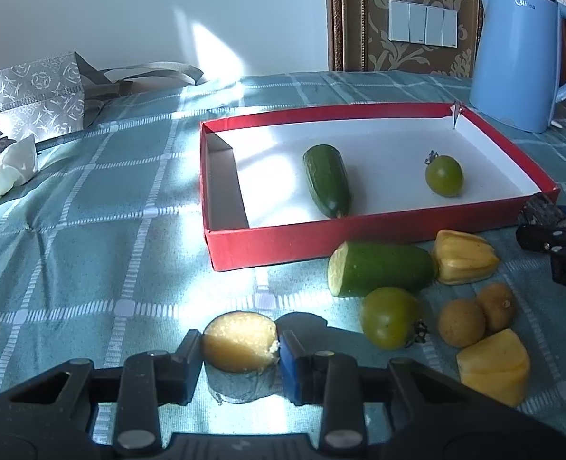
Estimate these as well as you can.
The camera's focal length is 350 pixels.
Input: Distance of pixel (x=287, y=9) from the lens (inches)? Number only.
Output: 25.2
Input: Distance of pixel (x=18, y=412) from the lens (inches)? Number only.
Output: 2.0
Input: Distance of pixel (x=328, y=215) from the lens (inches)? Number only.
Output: 10.0
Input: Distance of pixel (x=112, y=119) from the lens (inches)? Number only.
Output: 18.1
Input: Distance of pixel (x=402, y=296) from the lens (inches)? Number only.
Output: 7.1
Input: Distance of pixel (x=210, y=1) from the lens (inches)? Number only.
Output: 24.1
